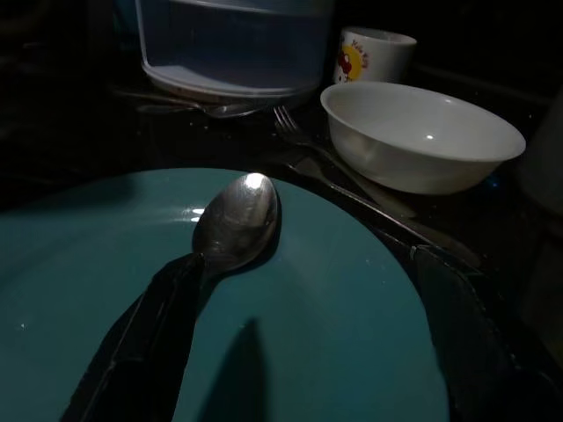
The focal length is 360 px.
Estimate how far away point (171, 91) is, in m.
0.39
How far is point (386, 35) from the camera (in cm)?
42.0
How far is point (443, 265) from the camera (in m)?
0.09
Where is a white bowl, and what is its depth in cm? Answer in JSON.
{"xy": [423, 134], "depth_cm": 31.9}
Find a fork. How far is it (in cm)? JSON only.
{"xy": [295, 132], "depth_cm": 32.2}
